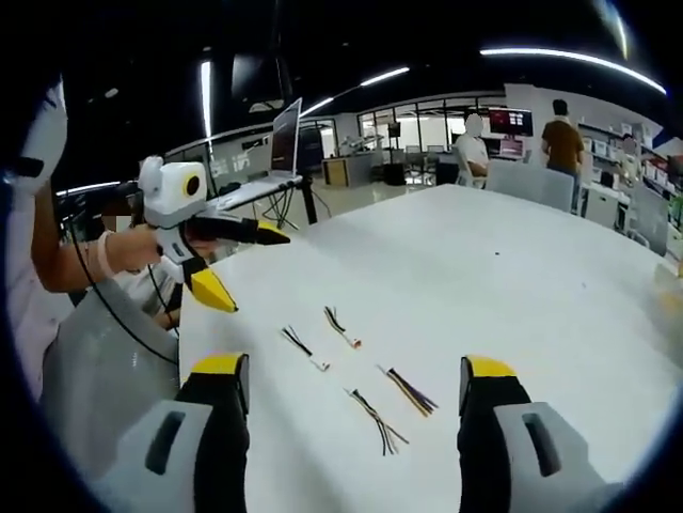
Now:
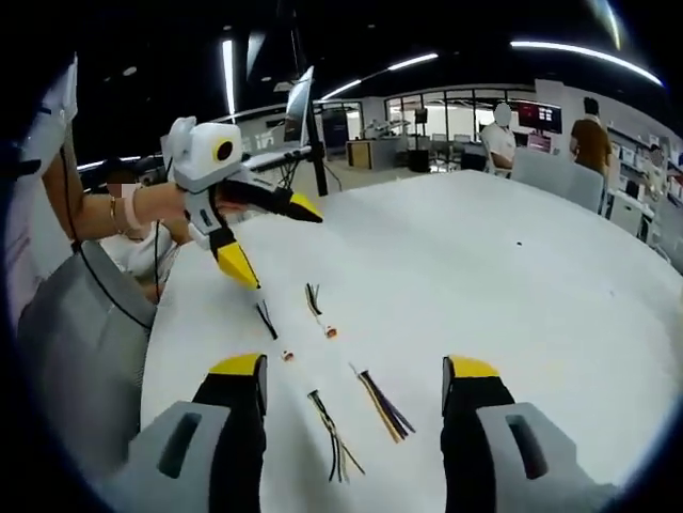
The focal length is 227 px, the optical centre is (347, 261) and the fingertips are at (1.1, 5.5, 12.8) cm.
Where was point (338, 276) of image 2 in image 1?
[350, 297]
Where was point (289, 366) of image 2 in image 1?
[327, 374]
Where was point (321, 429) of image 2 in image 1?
[367, 417]
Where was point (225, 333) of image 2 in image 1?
[260, 355]
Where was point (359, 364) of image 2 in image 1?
[386, 365]
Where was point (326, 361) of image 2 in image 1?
[357, 367]
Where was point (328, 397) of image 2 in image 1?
[366, 393]
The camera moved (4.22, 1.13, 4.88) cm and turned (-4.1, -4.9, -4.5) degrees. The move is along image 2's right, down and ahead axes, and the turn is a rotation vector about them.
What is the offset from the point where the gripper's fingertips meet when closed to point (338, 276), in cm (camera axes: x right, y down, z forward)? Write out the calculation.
Same point in image 1: (350, 297)
Lens distortion: small
Corrected for the turn = (350, 297) rotated by (4.1, 4.9, 4.5) degrees = (367, 282)
Disparity in x = 367 − 338 = 29 px
Pixels from centre = 367 − 347 = 20 px
Depth = (focal length × move right − pixels from centre × move ahead) ÷ disparity = (227 × 4.22 − 20 × 4.88) ÷ 29 = (957.94 − 97.6) ÷ 29 = 860.34 ÷ 29 = 29.7 cm
Right of the camera = (x − centre x) × depth ÷ focal length = (338 − 347) × 29.7 ÷ 227 = -1.2 cm
Down from the camera = (y − centre y) × depth ÷ focal length = (276 − 261) × 29.7 ÷ 227 = 2.0 cm
Offset = (right, down, depth) − fingertips = (-1.2, 2.0, 29.7) − (1.1, 5.5, 12.8) = (-2.3, -3.5, 16.9) cm
Between the fingers? no
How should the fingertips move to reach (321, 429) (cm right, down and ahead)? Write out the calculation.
Same point in image 1: (367, 417)
Lens distortion: too large to triangulate
Depth by eye ≈ 13.3 cm
Right of the camera ≈ -1.9 cm
Down from the camera ≈ 12.4 cm
Offset = (right, down, depth) − fingertips = (-1.9, 12.4, 13.3) − (1.1, 5.5, 12.8) = (-3.0, 6.9, 0.5) cm
Between the fingers? no
